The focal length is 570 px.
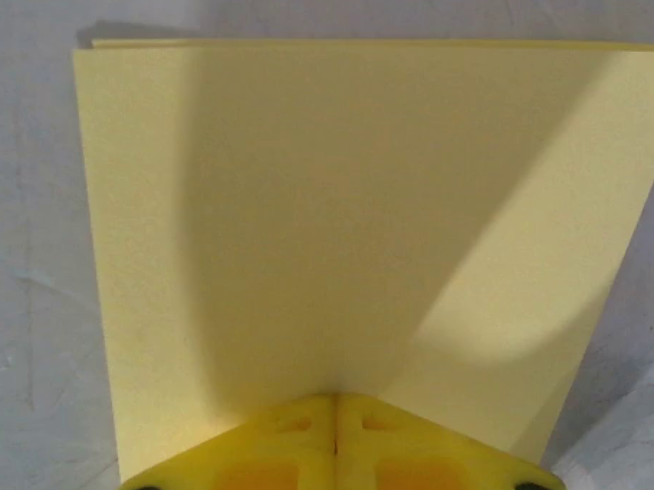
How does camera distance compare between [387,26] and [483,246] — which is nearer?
[387,26]

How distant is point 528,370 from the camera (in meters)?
0.121

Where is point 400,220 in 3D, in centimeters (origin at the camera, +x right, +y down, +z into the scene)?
(1.0, -0.4, 8.0)

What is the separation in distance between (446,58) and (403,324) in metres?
0.042

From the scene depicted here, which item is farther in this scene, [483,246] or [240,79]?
[483,246]

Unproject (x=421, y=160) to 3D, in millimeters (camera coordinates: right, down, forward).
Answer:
(13, -12, 76)

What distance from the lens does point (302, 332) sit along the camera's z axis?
81mm

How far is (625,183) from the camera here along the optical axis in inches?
4.14

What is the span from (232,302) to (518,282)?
0.055 m

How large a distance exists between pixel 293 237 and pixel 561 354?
8.0 cm

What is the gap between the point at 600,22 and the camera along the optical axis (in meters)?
0.085

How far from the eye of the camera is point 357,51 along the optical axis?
64 mm

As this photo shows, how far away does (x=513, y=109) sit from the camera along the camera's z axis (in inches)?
3.18

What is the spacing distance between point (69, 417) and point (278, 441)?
2.6 cm

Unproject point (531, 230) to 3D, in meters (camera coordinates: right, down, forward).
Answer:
(0.035, -0.003, 0.097)

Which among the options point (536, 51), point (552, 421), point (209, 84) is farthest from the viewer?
point (552, 421)

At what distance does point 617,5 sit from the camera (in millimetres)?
85

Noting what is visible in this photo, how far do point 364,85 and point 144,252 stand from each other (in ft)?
0.105

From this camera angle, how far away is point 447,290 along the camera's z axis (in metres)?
0.093

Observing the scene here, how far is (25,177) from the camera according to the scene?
0.176 feet

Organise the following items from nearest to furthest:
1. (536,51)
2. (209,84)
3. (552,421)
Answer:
(209,84) → (536,51) → (552,421)
